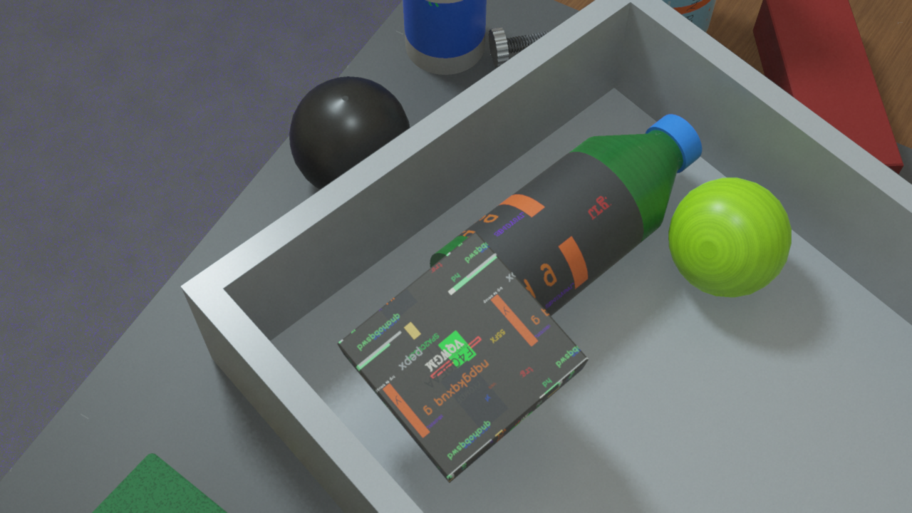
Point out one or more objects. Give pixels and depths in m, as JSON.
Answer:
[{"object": "box", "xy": [462, 355], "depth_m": 0.480}]

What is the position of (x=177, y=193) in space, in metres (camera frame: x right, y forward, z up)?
(-0.435, 1.700, 0.098)

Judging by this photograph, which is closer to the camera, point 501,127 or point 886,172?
point 886,172

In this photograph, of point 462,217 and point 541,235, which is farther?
point 462,217

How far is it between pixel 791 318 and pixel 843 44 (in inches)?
6.91

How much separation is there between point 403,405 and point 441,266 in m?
0.064

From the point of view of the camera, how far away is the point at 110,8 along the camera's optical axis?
190.5 cm

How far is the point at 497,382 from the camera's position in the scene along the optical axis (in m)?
0.477

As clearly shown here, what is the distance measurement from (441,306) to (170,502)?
6.10 inches

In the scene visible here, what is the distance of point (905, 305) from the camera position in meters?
0.569

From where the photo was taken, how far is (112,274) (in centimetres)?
162.3

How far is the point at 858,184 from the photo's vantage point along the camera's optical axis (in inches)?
21.36

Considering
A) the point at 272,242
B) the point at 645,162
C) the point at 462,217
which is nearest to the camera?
the point at 272,242

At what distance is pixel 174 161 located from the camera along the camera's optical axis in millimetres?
1732

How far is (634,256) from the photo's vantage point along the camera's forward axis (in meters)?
0.597

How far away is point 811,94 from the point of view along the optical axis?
61.8 cm

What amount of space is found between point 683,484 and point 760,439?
47 mm

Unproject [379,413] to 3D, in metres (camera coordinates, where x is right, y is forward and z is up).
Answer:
(-0.039, 0.549, -0.079)
